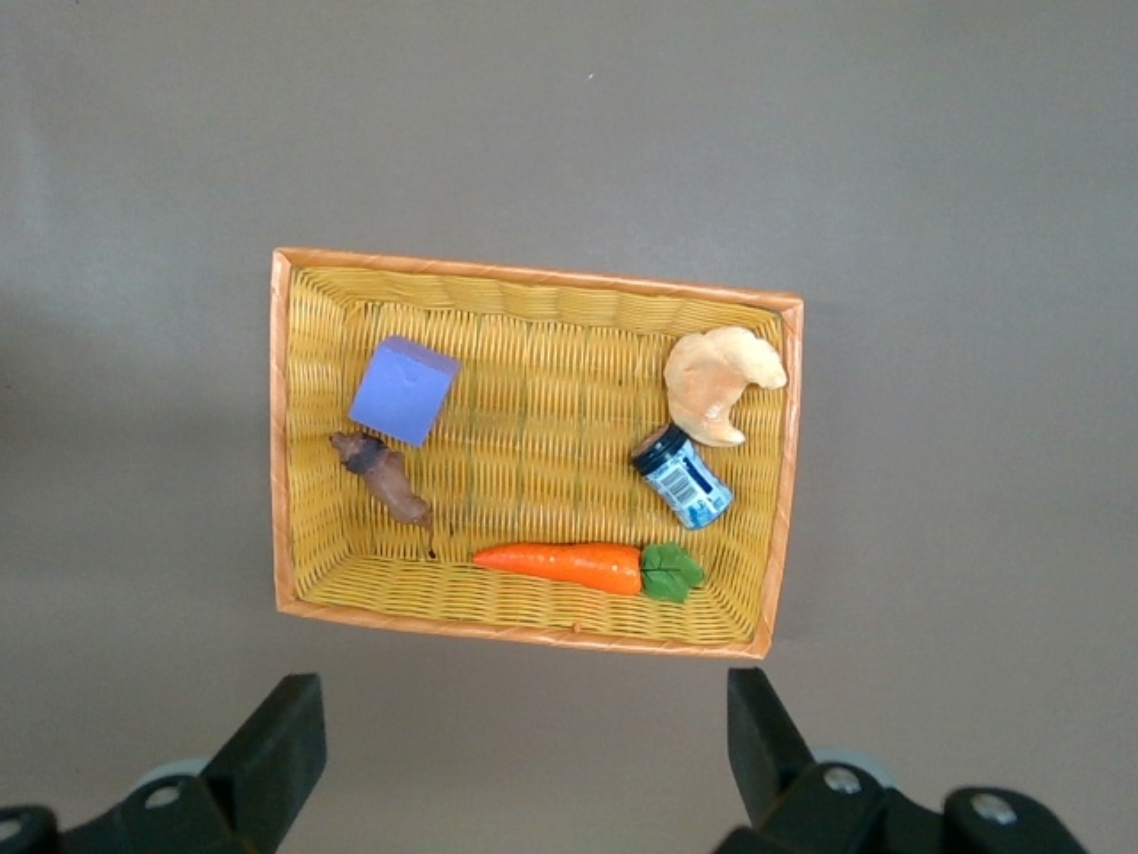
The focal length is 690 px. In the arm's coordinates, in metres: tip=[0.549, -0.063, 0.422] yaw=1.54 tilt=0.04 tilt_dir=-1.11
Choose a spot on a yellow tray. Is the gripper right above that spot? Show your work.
Yellow tray: at (536, 274)
Spot straight below the gripper: (573, 433)
Gap right in the picture ≈ -0.025 m
Gap up in the picture ≈ 0.125 m
Picture right, in the arm's axes = (cos(yaw), sin(yaw)) = (cos(1.54), sin(1.54)) = (0.031, 1.000)
Picture up, in the arm's axes = (-sin(yaw), cos(yaw)) = (-1.000, 0.031)
Move = gap right × picture right + gap up × picture up = -0.025 × (0.031, 1.000) + 0.125 × (-1.000, 0.031) = (-0.126, -0.021) m
Goal = tip + move = (0.549, -0.063) + (-0.126, -0.021) = (0.423, -0.084) m
Length of the move = √((-0.126)² + (-0.021)²) = 0.128 m
Lined up (within 0.02 m)? 0.128 ≥ 0.02, so no
